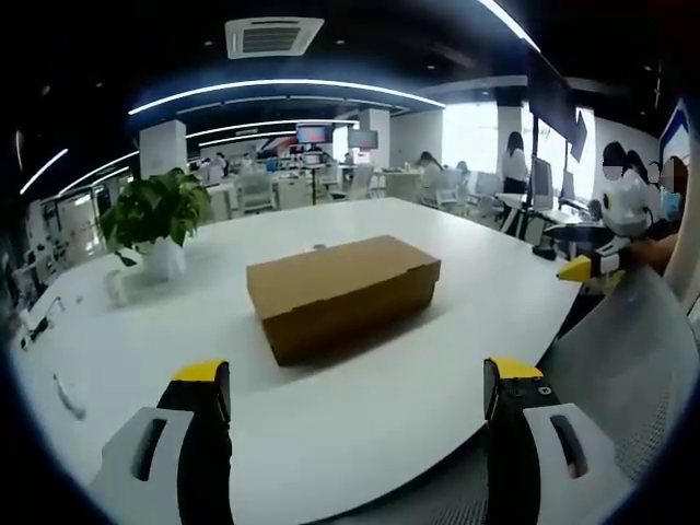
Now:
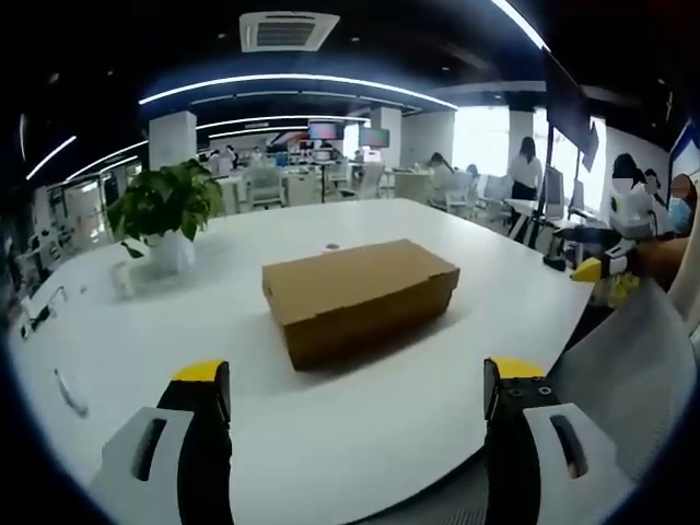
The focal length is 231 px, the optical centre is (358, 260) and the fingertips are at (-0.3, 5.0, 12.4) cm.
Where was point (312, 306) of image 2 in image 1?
[291, 301]
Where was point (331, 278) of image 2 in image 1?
[312, 274]
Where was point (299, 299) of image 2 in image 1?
[279, 295]
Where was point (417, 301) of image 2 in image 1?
[397, 294]
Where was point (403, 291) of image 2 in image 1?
[380, 284]
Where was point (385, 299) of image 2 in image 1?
[363, 291]
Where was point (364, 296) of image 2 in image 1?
[342, 290]
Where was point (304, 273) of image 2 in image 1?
[286, 271]
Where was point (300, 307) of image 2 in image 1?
[280, 303]
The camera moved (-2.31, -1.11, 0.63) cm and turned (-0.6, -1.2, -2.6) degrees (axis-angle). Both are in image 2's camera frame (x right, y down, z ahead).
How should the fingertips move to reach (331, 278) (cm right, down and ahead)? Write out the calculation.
Match in image 1: (312, 274)
Lens distortion: too large to triangulate
Depth by eye ≈ 33.4 cm
Right of the camera = (x - centre x) × depth / focal length = (331 - 358) × 33.4 / 231 = -3.9 cm
Down from the camera = (y - centre y) × depth / focal length = (278 - 260) × 33.4 / 231 = 2.6 cm
From the fingertips = (right, down, depth) - fingertips = (-3.9, 2.6, 33.4) - (-0.3, 5.0, 12.4) = (-3.6, -2.4, 21.0) cm
Would closing now pinch that exact spot? no
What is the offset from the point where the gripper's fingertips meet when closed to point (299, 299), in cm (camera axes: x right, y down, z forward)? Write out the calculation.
Match in image 1: (279, 295)
Lens distortion: too large to triangulate
Depth by eye ≈ 28.6 cm
Right of the camera ≈ -7.6 cm
Down from the camera ≈ 5.0 cm
From the fingertips = (right, down, depth) - fingertips = (-7.6, 5.0, 28.6) - (-0.3, 5.0, 12.4) = (-7.3, 0.0, 16.2) cm
Would closing now pinch that exact spot? no
